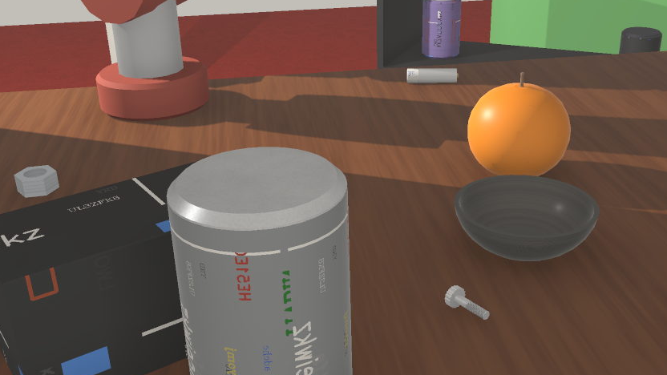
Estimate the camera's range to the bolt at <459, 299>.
About 416 millimeters.
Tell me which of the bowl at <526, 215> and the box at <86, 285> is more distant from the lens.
The bowl.
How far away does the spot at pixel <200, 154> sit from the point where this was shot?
About 633 millimeters.
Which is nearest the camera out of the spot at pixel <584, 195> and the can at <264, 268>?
The can at <264, 268>.
